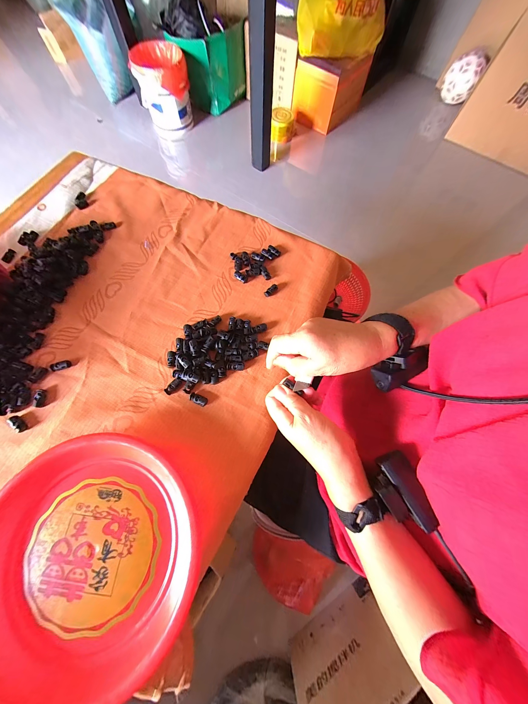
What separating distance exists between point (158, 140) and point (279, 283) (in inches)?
60.73

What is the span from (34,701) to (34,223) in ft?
2.278

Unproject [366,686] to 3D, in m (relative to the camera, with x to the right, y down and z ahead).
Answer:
(0.201, 0.658, 0.447)

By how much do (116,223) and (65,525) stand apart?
0.517 metres

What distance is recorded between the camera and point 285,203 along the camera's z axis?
5.020 feet

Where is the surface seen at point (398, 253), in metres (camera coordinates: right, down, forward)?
(1.023, -0.749, 1.734)

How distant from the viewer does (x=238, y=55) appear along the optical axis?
117.7 centimetres

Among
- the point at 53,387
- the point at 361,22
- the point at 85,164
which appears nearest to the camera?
the point at 53,387

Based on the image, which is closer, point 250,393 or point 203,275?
point 250,393

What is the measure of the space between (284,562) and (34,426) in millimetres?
705

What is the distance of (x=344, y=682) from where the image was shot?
0.476 meters

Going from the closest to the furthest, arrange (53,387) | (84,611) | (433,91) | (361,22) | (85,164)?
(84,611) → (53,387) → (85,164) → (361,22) → (433,91)

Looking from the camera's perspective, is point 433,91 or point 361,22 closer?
point 361,22

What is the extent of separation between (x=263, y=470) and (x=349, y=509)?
7.99 inches

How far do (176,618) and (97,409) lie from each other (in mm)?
274

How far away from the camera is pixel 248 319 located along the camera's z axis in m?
0.399

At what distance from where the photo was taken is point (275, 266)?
1.442ft

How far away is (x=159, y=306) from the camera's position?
409mm

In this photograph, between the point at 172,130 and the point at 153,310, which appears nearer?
the point at 153,310

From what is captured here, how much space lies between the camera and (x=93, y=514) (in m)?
0.288

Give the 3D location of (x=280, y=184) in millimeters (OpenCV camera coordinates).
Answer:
(101, -1054, 1436)

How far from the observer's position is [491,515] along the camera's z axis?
167mm

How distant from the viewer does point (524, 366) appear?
19.0 cm
